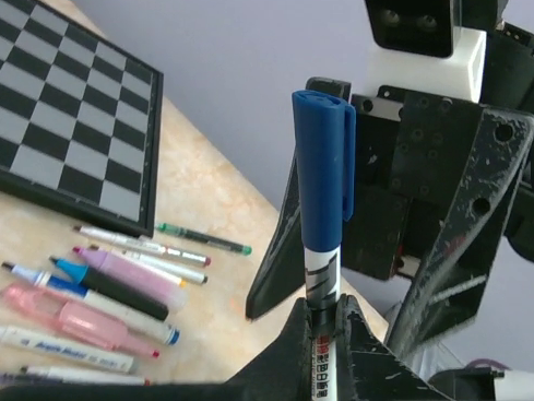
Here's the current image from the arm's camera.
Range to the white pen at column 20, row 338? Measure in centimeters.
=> 31.2 centimeters
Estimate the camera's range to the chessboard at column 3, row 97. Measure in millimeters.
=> 417 millimeters
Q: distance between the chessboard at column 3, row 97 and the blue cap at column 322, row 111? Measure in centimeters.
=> 43.8 centimeters
